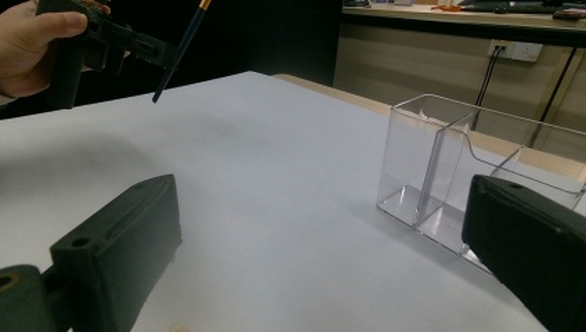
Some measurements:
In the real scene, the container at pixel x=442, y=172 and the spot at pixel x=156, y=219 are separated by 0.209m, point to point.
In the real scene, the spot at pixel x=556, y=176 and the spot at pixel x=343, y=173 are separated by 0.187m, point to point.
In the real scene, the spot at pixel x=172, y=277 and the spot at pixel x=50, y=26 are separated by 0.244m, point to point.
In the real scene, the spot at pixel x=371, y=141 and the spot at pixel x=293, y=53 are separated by 0.948m, point to point.
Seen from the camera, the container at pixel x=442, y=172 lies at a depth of 0.222m.
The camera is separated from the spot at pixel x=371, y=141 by 0.416m.
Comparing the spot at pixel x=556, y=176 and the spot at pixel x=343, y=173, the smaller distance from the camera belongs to the spot at pixel x=556, y=176.
